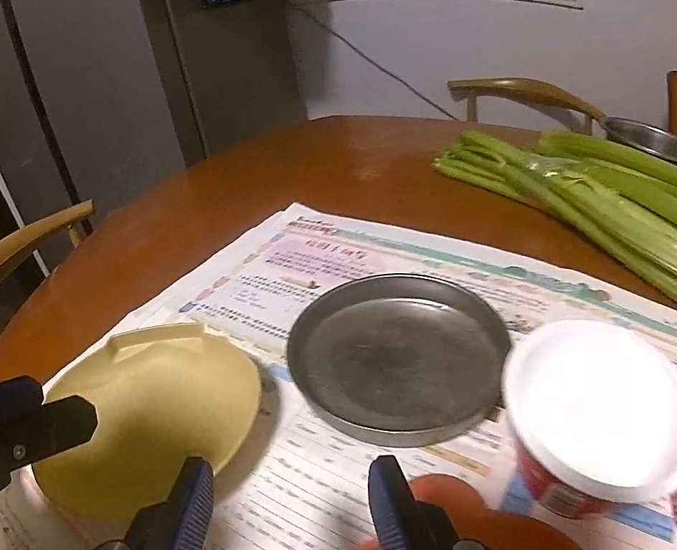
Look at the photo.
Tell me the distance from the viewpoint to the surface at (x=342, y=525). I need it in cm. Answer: 18.6 centimetres or so.
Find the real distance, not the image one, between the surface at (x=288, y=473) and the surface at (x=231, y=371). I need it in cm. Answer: Around 7.2 centimetres, point to point.
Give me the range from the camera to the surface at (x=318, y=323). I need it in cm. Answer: I'd estimate 29.9 centimetres.
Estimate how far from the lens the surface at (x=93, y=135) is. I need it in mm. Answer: About 987 millimetres.
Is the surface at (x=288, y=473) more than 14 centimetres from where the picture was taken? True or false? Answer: true
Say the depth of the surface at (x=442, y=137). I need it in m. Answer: I'd estimate 0.644 metres.
